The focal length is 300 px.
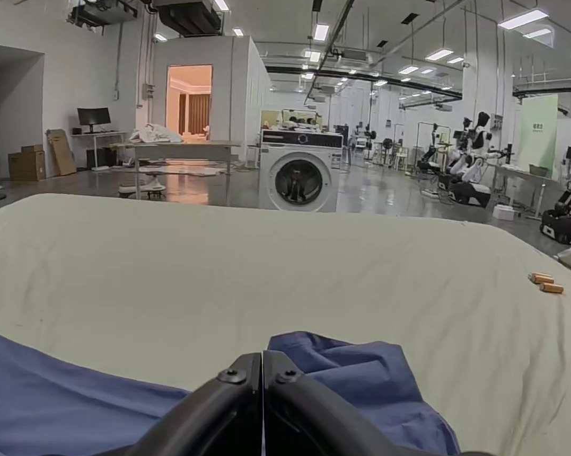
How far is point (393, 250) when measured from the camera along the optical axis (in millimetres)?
735

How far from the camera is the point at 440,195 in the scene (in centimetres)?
492.1

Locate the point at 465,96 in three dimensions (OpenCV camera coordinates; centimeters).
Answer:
(430.0, -308.6, 588.9)

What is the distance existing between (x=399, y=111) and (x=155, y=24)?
21.642ft

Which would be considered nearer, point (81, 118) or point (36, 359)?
point (36, 359)

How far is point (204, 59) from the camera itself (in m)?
6.070

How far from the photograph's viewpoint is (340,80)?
7.530m

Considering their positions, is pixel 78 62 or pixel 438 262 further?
pixel 78 62

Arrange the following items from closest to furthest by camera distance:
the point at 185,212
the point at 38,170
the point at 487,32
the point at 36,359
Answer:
the point at 36,359 < the point at 185,212 < the point at 38,170 < the point at 487,32

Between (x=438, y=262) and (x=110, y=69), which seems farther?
(x=110, y=69)

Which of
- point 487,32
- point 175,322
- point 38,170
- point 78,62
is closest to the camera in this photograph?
point 175,322

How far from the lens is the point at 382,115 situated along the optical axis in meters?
7.564

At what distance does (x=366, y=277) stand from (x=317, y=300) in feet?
0.453

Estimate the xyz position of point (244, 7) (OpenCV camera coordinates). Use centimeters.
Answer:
(-117.5, -673.1, 750.8)

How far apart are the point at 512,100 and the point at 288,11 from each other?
6.695m

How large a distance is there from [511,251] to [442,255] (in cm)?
31.1

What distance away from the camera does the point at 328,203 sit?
2190 mm

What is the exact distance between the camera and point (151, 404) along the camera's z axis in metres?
0.264

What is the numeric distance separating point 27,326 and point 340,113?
8.259m

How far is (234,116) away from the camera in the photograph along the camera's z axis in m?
6.510

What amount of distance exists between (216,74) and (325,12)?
4.517 m

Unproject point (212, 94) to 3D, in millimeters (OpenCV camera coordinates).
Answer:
(-1644, -3085, 6340)

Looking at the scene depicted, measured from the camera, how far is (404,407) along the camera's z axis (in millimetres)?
282
